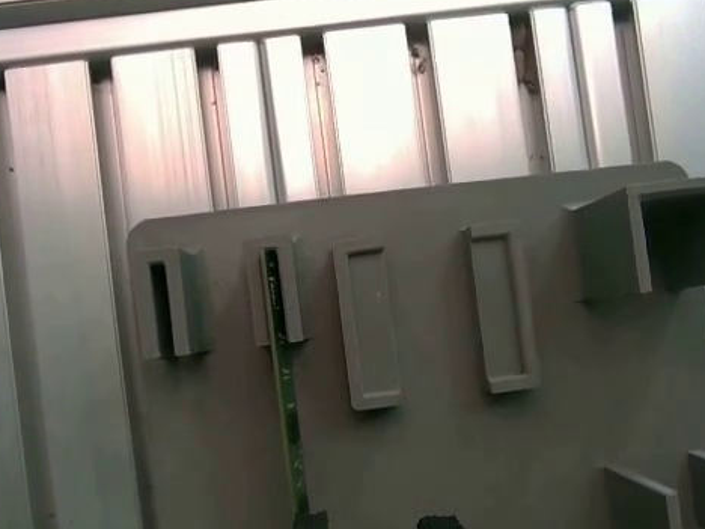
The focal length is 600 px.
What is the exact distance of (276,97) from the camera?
22.8cm

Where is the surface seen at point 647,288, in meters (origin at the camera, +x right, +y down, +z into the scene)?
(0.088, 0.007, 0.180)

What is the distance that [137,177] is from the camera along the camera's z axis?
0.221 metres

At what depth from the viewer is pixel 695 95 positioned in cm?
23.6

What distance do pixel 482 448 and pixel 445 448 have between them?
0.014 m

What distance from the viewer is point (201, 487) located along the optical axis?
20.5 cm

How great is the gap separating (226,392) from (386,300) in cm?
6.5

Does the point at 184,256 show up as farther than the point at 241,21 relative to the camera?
No

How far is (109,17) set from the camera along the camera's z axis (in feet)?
0.746

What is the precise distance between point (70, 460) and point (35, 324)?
2.02 inches

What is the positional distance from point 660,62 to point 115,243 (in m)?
0.218

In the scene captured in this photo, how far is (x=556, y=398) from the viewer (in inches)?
8.38

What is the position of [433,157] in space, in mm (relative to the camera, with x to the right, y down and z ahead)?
(30, -40, 230)

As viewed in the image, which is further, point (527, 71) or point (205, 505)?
point (527, 71)

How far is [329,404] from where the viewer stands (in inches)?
8.21

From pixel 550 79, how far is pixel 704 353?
11.7 centimetres

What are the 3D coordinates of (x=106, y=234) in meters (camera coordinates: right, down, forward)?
(-0.091, -0.011, 0.219)

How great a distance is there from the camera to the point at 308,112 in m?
0.228

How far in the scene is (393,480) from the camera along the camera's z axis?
0.207 metres

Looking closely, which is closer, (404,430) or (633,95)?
(404,430)

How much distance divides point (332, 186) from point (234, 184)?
3.7 cm
